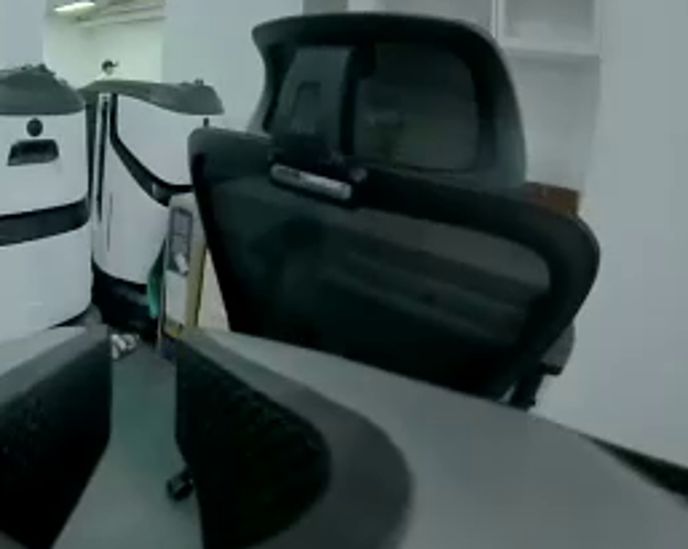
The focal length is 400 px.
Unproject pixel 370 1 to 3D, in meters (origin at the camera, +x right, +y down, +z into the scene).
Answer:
(0.152, -0.835, 1.161)

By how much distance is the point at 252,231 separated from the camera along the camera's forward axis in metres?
0.544

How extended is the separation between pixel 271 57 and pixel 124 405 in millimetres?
1211

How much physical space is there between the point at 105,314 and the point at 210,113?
0.953 meters

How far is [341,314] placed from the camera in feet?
1.724

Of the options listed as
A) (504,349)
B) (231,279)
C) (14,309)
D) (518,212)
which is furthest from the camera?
(14,309)

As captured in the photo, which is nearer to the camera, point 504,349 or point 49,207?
point 504,349

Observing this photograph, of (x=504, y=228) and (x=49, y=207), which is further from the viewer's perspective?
(x=49, y=207)

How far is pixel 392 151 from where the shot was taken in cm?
39.8

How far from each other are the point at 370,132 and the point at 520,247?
16.4 cm

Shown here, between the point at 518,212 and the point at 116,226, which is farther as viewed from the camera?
the point at 116,226

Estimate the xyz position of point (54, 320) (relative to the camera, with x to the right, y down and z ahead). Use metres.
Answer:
(-0.869, 0.203, 1.090)

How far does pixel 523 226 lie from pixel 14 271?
1163 millimetres

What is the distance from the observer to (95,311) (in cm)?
130.9

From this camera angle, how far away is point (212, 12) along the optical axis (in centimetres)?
160.2

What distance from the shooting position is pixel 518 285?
392 millimetres

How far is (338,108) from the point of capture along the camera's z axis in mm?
343

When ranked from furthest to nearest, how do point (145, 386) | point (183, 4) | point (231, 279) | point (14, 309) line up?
1. point (183, 4)
2. point (145, 386)
3. point (14, 309)
4. point (231, 279)

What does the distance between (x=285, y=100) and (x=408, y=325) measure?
0.269m

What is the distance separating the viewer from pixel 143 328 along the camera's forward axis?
1.505 m

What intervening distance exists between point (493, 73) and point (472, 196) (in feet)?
0.358

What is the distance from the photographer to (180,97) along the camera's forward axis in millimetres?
1336

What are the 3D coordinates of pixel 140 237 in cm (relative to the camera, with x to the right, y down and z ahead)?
(-73.8, -11.1, 139.3)
